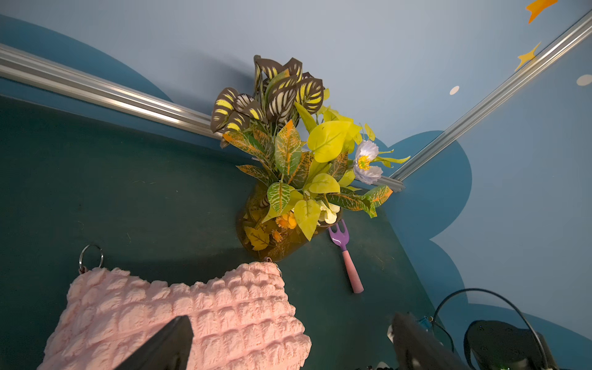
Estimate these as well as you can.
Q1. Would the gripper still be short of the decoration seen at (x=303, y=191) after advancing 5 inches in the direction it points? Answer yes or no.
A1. yes

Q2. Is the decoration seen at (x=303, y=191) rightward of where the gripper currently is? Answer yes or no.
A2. yes

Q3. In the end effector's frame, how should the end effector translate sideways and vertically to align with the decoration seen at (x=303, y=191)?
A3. 0.6 inches right and 1.2 inches down

